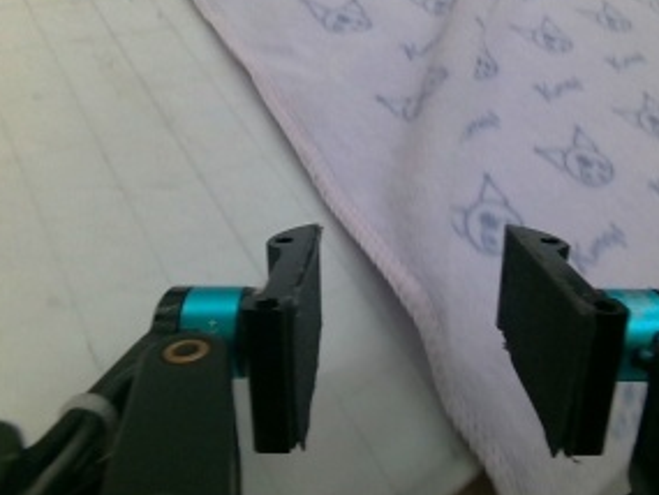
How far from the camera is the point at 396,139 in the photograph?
0.17 meters

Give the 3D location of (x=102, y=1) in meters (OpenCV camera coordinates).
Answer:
(-0.081, -0.088, 0.184)

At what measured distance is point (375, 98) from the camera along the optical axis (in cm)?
17.8

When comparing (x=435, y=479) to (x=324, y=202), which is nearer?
(x=435, y=479)

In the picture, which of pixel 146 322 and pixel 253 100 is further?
pixel 253 100

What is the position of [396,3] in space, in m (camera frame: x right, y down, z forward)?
(0.030, -0.110, 0.223)

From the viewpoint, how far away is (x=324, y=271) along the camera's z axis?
0.428ft

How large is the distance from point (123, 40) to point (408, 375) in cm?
14.4

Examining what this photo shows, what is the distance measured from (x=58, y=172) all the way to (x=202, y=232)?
4.1 cm

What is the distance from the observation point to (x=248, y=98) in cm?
16.6

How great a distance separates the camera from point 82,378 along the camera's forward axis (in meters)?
0.10

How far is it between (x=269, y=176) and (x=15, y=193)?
6.3 cm

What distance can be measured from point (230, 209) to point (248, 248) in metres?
0.01

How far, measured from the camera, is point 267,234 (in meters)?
0.13

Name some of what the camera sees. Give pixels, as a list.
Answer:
- cloth (613, 116)

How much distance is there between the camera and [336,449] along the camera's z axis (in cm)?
10.5

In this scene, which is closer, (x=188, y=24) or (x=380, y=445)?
(x=380, y=445)

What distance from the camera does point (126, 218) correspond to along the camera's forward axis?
130mm
